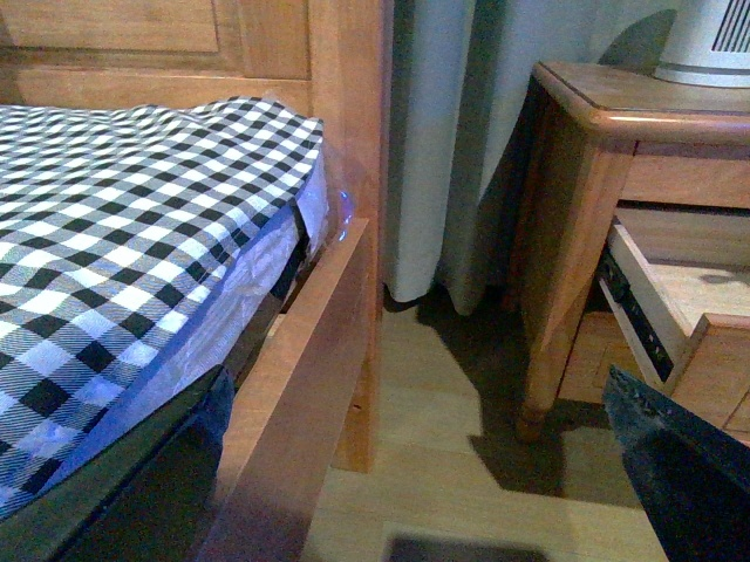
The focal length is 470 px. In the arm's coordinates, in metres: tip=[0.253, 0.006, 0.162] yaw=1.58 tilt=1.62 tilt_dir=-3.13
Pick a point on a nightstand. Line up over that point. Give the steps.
Nightstand: pixel (609, 107)
Going straight down, the gripper lands: below the picture
Gap right in the picture ~ 0.215 m
Gap up in the picture ~ 0.386 m
Picture right, in the arm's axes = (cos(yaw), sin(yaw)) = (cos(1.58), sin(1.58)) = (-0.009, 1.000)
Picture up, in the arm's axes = (-sin(yaw), cos(yaw)) = (-1.000, -0.009)
Move = gap right * picture right + gap up * picture up = 0.215 * (-0.009, 1.000) + 0.386 * (-1.000, -0.009) = (-0.388, 0.212) m
Goal = tip + move = (0.253, 0.006) + (-0.388, 0.212) = (-0.135, 0.218) m
Distance to move = sqrt((-0.388)**2 + 0.212**2) = 0.442 m
Lined up before the move (within 0.02 m)? 0.442 >= 0.02, so no
